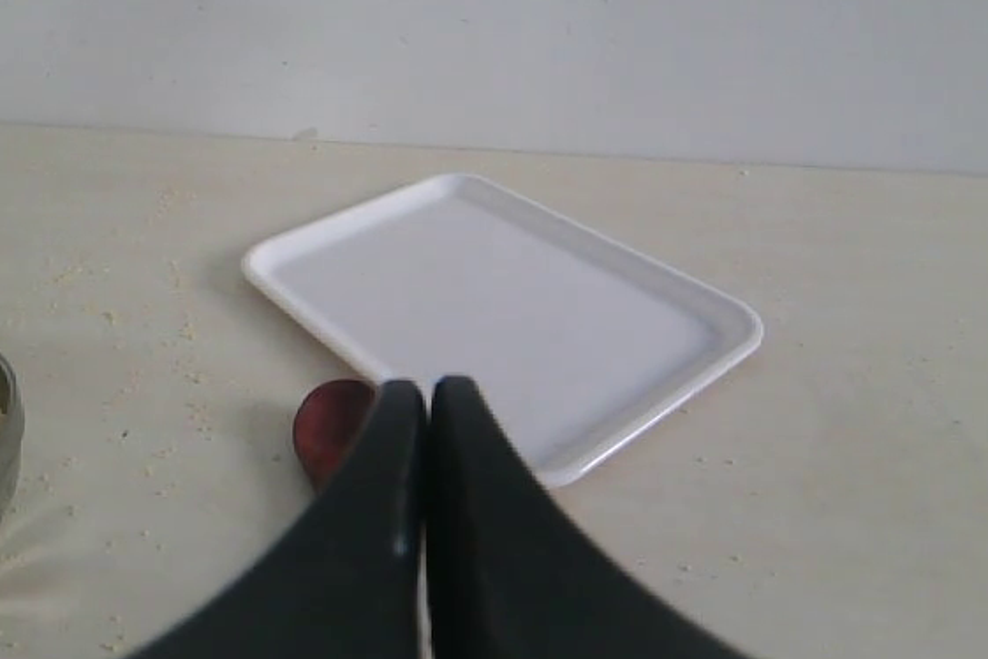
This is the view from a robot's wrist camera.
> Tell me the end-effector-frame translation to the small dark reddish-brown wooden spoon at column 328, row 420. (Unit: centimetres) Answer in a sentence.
Measured from the fingertips in the gripper frame, the small dark reddish-brown wooden spoon at column 328, row 420 lies 4.4 cm to the left, 15.3 cm down and 23.2 cm forward.
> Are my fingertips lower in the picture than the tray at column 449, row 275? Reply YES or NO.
YES.
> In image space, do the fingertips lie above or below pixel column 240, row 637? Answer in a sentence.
In the image, the fingertips are above pixel column 240, row 637.
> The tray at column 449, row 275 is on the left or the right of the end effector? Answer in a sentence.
To reach the tray at column 449, row 275, the hand has to go right.
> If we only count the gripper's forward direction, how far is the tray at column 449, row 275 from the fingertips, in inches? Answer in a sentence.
The remaining forward travel before the fingers are even with the tray at column 449, row 275 is 15.0 in.
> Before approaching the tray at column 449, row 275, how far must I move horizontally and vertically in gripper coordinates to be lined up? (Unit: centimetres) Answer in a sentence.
To center the tray at column 449, row 275 on the tool axis, the gripper moves 1.5 cm to the right and 15.1 cm down.
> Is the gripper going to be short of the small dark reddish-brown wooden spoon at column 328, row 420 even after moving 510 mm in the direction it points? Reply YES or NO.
NO
